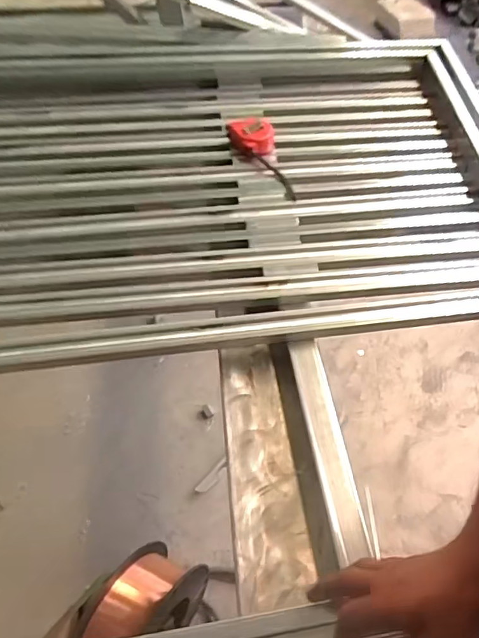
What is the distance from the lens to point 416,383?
1459 millimetres

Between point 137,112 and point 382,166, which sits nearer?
point 382,166

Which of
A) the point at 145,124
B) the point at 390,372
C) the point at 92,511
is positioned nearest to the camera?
the point at 145,124

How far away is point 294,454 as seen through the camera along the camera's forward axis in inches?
25.23

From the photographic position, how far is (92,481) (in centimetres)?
139.1

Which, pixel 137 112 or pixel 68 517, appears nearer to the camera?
pixel 137 112

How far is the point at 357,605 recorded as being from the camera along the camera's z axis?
353 mm

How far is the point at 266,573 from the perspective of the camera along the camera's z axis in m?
0.539

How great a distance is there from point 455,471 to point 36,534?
3.702 ft

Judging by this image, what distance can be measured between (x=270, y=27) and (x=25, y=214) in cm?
79.0

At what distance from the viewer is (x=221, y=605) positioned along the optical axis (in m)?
1.152

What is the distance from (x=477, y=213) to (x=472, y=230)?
4.1cm

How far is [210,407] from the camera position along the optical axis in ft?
4.915

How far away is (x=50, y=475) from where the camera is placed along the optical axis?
143.8 cm

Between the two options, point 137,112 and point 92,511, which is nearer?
point 137,112

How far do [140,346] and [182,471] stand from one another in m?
0.817

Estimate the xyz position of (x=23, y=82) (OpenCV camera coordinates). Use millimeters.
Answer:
(-363, -414, 1126)

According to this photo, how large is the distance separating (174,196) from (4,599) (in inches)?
42.84

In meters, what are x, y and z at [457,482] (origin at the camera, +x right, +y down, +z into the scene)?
(0.609, 0.455, 1.242)

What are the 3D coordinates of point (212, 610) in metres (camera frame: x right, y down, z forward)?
(-0.056, 0.698, 1.141)

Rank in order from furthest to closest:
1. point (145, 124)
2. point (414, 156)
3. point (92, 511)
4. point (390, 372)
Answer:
point (390, 372) → point (92, 511) → point (145, 124) → point (414, 156)

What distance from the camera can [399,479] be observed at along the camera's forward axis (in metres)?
1.314

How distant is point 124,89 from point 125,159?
19.6 centimetres
